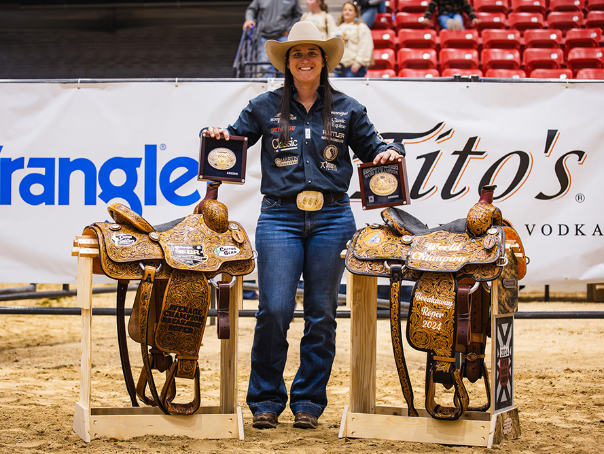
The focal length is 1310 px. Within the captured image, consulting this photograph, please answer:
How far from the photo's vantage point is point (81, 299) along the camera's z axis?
18.0 feet

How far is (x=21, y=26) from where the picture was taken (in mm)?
27340

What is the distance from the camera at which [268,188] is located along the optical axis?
6128 millimetres

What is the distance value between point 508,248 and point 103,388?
125 inches

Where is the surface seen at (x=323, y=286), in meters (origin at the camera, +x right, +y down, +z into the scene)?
(0.10, 0.28, 6.11)

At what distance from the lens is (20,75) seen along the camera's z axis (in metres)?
27.5

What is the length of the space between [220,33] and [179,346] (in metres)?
22.0

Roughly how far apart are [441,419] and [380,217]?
11.4 feet

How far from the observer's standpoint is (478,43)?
66.3ft

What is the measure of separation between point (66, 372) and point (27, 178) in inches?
52.4

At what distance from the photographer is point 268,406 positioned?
6.07 m

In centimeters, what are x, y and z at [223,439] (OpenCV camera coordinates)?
(-34, 91, 563)

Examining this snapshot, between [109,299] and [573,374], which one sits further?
[109,299]

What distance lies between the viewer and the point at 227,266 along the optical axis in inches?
227

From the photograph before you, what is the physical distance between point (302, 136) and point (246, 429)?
4.51 feet

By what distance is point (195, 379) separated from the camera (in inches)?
221

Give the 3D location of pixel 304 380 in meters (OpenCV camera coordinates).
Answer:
(0.01, 0.73, 6.19)

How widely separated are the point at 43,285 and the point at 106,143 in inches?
512

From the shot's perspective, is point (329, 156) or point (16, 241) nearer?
point (329, 156)

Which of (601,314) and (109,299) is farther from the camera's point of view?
(109,299)

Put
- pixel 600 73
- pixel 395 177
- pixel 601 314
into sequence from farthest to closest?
1. pixel 600 73
2. pixel 601 314
3. pixel 395 177

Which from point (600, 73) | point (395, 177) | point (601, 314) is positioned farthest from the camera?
point (600, 73)

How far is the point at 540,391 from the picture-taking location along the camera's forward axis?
25.2 feet
